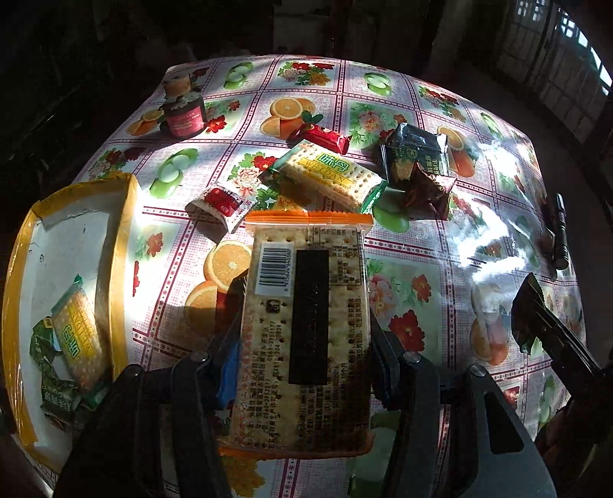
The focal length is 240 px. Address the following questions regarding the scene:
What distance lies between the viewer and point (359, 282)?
0.100 m

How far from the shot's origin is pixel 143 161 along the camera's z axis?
241 mm

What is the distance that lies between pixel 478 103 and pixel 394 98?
1.614 metres

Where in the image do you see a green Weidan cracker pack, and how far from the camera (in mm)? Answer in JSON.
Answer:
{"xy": [330, 174], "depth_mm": 212}

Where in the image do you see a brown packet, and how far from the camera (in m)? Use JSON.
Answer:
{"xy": [431, 194], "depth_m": 0.208}

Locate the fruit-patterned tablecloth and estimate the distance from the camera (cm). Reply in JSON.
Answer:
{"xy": [422, 268], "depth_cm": 19.5}

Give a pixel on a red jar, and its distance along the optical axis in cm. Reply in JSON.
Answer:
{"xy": [184, 111], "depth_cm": 23.0}

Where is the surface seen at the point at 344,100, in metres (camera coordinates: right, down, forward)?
(0.058, -0.220, 0.287)

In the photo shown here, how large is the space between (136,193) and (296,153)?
0.550 feet

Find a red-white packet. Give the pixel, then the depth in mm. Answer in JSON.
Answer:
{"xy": [220, 205], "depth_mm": 190}

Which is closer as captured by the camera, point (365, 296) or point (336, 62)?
point (365, 296)

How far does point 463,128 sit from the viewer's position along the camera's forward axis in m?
0.281

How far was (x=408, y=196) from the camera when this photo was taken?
22.1 cm

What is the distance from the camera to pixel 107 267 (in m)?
0.168

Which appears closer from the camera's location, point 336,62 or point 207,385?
point 207,385

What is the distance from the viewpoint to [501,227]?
0.235 meters

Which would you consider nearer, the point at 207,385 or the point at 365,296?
the point at 207,385

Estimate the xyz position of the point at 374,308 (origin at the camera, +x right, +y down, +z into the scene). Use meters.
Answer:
(0.055, 0.043, 0.176)

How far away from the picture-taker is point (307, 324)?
9.1 cm

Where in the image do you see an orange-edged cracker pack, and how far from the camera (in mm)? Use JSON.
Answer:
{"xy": [307, 326], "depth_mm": 91}

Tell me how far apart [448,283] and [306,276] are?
0.527 feet

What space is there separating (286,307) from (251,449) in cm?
6.2

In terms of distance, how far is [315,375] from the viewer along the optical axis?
0.265 feet
